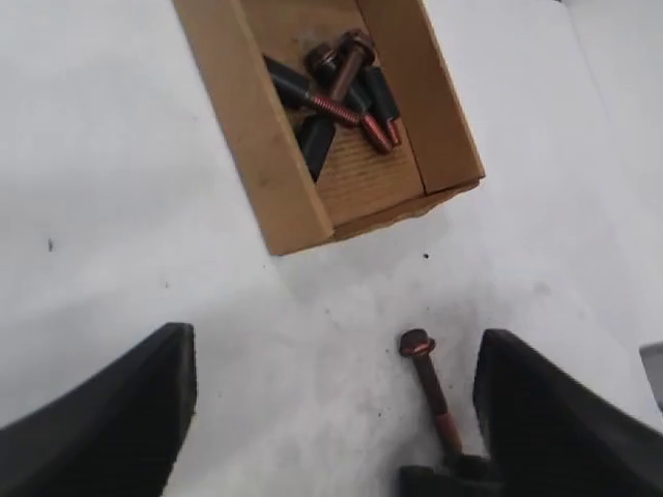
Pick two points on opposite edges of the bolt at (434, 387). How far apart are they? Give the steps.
Actual size ≈ 7.1 cm
Edges: (409, 330), (461, 446)
Apparent size = sqrt((461 - 409)^2 + (446 - 330)^2) = 127 px
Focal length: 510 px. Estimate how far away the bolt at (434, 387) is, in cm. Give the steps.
Distance = focal length * actual size / apparent size = 510 * 7.1 / 127 = 28.5 cm
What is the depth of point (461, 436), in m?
0.309
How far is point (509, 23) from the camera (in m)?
0.517
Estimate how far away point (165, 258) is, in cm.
20.6
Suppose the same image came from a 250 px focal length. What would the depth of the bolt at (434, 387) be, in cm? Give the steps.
Distance = focal length * actual size / apparent size = 250 * 7.1 / 127 = 14.0 cm
